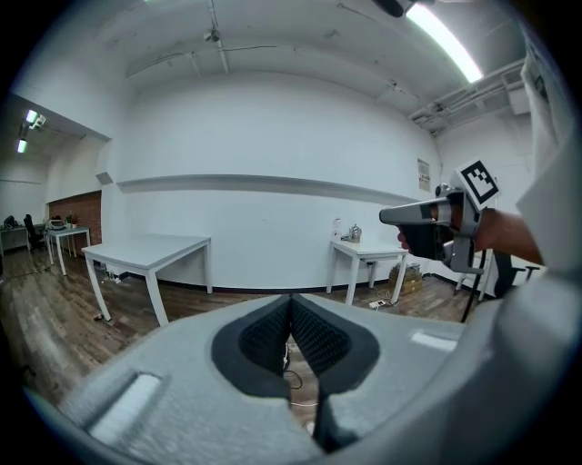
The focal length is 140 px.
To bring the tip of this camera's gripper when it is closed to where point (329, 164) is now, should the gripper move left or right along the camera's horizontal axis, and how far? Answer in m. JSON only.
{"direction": "right", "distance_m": 0.463}

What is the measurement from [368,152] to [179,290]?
3.25 m

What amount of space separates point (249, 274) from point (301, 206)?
1.10m

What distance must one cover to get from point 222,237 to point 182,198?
29.18 inches

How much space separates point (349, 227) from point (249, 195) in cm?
138.0

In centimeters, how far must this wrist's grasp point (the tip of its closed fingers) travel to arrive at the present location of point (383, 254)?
152.2

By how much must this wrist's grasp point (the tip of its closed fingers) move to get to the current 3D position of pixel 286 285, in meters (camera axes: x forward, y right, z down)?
(1.672, -0.058, 0.709)

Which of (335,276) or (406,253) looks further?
(335,276)

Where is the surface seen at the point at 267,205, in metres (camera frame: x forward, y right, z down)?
(1.629, -0.276, -0.291)

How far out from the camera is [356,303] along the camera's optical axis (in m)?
1.53

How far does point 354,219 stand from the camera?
180.8 centimetres

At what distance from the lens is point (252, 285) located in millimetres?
1716

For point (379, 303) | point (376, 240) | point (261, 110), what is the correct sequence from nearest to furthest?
point (261, 110) < point (379, 303) < point (376, 240)

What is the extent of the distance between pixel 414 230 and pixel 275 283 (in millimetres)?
1795

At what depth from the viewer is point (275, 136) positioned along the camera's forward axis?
1.40 metres

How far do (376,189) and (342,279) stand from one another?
1376mm

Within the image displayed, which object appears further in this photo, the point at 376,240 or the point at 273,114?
the point at 376,240

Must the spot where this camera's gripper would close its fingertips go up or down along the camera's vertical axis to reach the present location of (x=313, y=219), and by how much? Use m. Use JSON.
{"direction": "up", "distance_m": 0.186}

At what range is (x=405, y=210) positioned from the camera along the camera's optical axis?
0.16 metres

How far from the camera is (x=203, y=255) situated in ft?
5.16

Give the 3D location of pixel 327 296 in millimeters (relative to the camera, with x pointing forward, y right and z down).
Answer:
(1737, 510, 920)

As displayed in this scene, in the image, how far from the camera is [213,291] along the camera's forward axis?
1635 millimetres

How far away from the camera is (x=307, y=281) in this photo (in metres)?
1.82

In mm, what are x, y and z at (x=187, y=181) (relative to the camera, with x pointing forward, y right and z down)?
(1445, -1300, -615)

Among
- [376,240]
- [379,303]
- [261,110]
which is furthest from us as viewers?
[376,240]

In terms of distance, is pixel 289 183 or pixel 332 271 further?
pixel 332 271

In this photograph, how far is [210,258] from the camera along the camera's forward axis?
5.210ft
